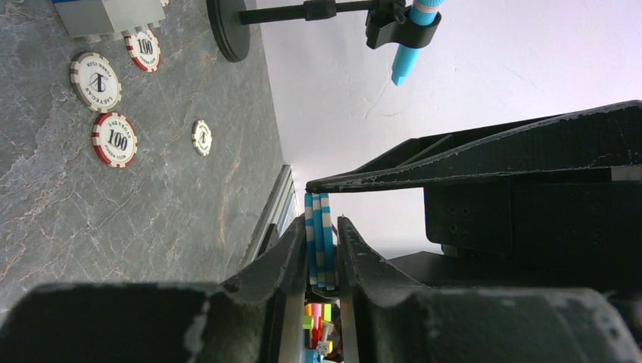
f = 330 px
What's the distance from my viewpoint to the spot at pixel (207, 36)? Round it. 39 cm or so.
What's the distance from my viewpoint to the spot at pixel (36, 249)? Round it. 18 cm or so.
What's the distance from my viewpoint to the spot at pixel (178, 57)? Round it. 32 cm or so.
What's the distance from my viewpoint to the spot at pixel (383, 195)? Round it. 80 cm or so.
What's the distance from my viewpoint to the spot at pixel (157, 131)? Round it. 29 cm or so.
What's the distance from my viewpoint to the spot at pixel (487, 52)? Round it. 62 cm or so.
